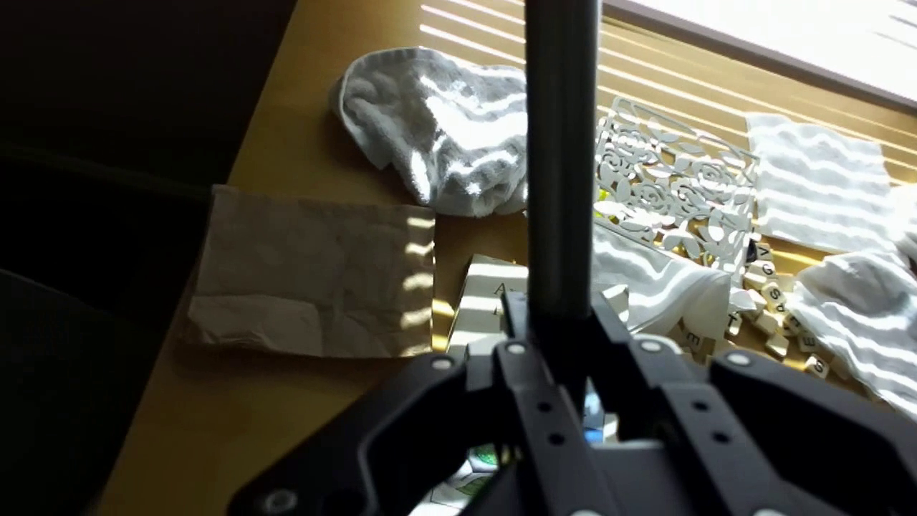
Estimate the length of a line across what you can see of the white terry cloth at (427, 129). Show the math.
Physical span: about 14.0 cm
Edge pixels: (427, 206), (429, 50)
Span in pixels = sqrt((429 - 427)^2 + (206 - 50)^2) = 156 px
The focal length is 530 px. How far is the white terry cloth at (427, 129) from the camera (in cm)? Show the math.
Depth = focal length * physical span / span in pixels = 530 * 14.0 / 156 = 47.6 cm
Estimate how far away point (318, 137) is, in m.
0.454
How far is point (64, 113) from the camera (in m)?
0.961
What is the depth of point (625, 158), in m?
0.489
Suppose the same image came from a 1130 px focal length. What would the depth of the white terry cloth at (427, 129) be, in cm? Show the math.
Depth = focal length * physical span / span in pixels = 1130 * 14.0 / 156 = 101.4 cm
